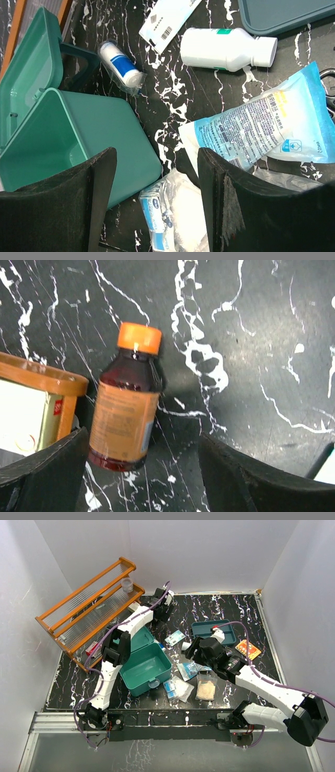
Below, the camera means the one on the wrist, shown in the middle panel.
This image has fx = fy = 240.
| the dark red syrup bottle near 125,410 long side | 10.0 cm |
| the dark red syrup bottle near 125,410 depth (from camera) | 15.4 cm |
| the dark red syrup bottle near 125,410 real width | 4.2 cm |
